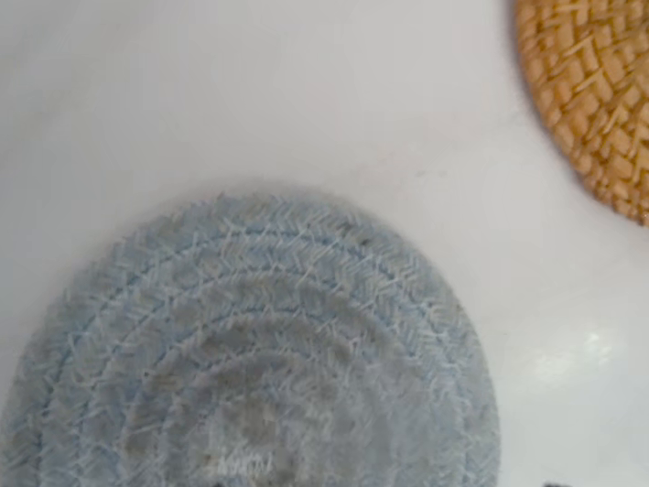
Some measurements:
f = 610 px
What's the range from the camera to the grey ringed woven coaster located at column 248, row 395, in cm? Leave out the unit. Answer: 14
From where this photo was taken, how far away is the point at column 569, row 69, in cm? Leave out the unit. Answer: 15
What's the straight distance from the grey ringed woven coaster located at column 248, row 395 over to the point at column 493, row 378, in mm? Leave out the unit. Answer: 59
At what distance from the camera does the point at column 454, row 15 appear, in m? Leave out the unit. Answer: 0.15
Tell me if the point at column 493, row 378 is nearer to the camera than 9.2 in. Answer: yes
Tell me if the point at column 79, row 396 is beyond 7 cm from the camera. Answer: yes
